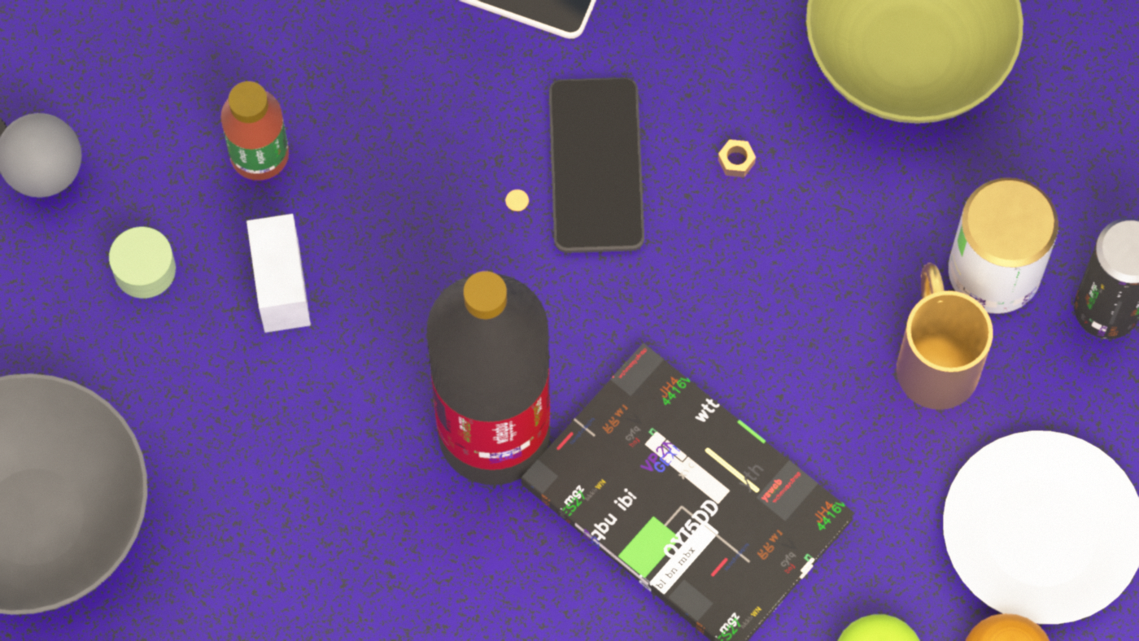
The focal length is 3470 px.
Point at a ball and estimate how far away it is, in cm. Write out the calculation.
Pixel: (39, 154)
Edges: (40, 113), (40, 197)
Apparent span = 197 − 113 = 84 px
Real span ≈ 6.6 cm
Depth = focal length × real span / apparent span = 3470 × 6.6 / 84 = 272.6 cm
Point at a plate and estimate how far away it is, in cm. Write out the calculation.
Pixel: (1043, 527)
Edges: (1041, 431), (1041, 622)
Apparent span = 622 − 431 = 191 px
Real span ≈ 15.2 cm
Depth = focal length × real span / apparent span = 3470 × 15.2 / 191 = 276.1 cm
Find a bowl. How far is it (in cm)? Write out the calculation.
Pixel: (915, 53)
Edges: (817, 61), (1014, 61)
Apparent span = 1014 − 817 = 197 px
Real span ≈ 15.8 cm
Depth = focal length × real span / apparent span = 3470 × 15.8 / 197 = 278.3 cm
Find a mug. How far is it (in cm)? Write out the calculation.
Pixel: (943, 346)
Edges: (905, 329), (987, 352)
Apparent span = √((987 − 905)² + (352 − 329)²) = 85 px
Real span ≈ 6.6 cm
Depth = focal length × real span / apparent span = 3470 × 6.6 / 85 = 269.4 cm
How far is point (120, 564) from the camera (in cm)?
267.6
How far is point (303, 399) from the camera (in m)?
2.723
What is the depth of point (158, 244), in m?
2.737
